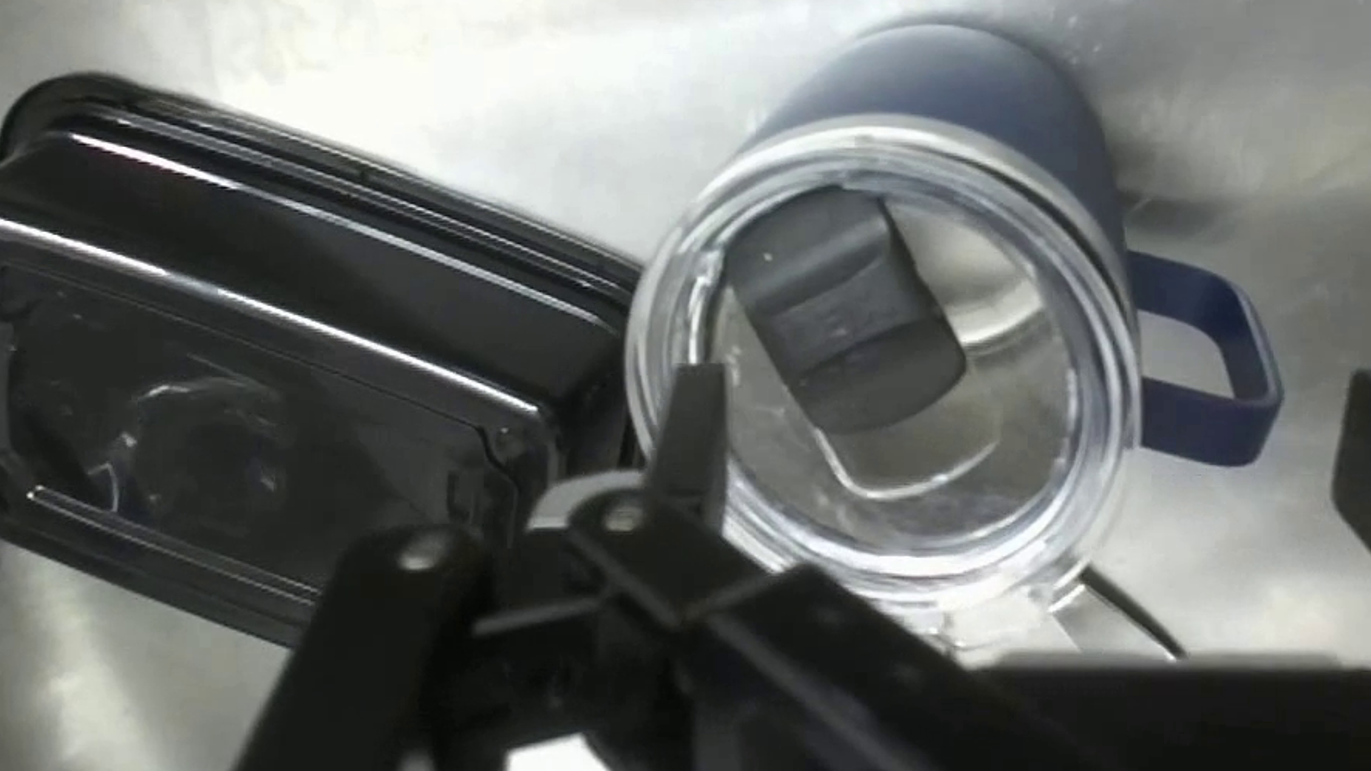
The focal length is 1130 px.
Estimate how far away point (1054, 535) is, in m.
0.20
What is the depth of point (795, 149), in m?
0.19
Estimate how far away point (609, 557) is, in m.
0.11
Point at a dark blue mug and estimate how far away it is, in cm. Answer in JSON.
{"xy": [976, 79], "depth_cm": 22.6}
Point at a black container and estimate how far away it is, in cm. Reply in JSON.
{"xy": [275, 371], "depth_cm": 28.7}
